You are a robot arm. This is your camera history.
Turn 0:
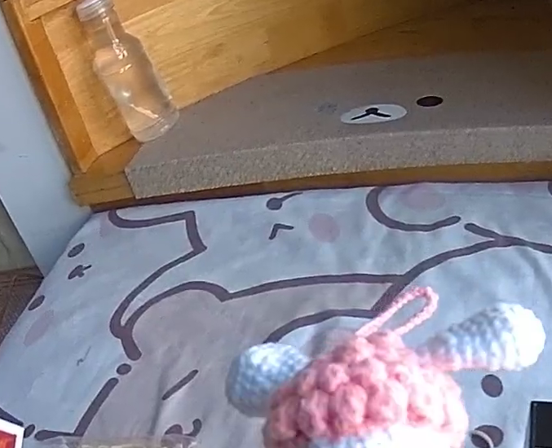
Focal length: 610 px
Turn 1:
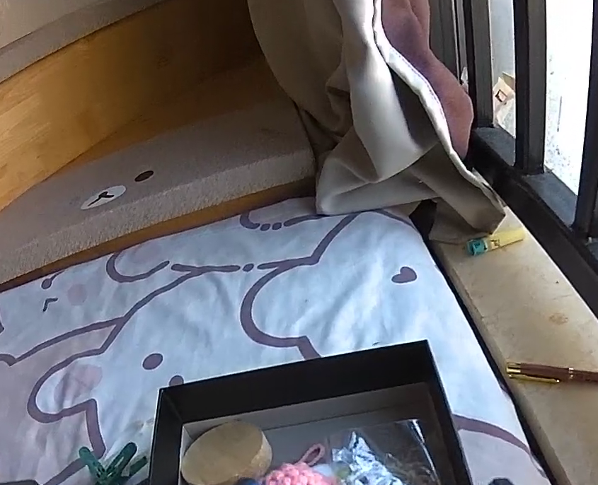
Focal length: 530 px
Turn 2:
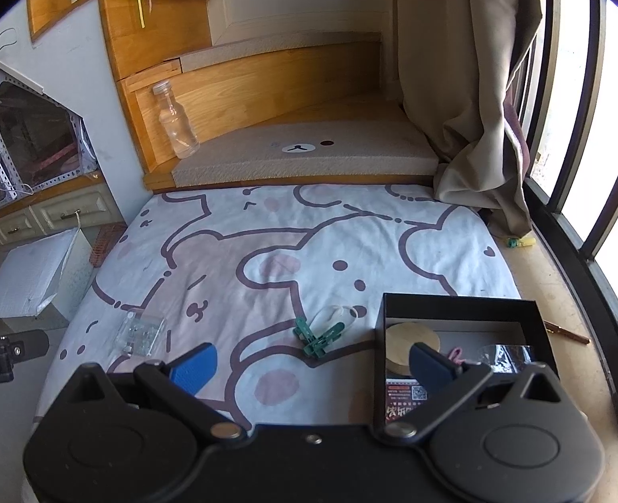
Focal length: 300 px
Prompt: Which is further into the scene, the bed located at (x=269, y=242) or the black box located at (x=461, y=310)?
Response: the bed

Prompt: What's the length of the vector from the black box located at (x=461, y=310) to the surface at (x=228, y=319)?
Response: roughly 28.2 centimeters

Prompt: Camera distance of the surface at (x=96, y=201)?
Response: roughly 70.2 centimeters

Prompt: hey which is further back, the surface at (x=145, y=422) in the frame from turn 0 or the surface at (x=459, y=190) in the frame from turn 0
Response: the surface at (x=459, y=190) in the frame from turn 0

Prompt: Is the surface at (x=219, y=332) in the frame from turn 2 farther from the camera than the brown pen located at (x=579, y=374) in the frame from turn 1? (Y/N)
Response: N

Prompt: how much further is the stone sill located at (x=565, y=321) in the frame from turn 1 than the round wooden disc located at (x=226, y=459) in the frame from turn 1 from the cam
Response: roughly 14.3 centimeters

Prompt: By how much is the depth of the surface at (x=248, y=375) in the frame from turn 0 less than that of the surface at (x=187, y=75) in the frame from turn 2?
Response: 37.1 centimeters

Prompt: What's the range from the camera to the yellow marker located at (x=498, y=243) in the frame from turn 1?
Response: roughly 59.6 centimeters

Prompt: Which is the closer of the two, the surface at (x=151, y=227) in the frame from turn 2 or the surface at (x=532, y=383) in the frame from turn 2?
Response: the surface at (x=532, y=383) in the frame from turn 2

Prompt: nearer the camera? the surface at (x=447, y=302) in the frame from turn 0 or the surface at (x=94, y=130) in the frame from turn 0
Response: the surface at (x=447, y=302) in the frame from turn 0

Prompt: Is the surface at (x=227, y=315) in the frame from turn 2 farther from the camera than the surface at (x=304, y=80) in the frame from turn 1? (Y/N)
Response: N

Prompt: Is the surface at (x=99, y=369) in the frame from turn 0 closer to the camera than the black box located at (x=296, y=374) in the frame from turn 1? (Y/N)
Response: N

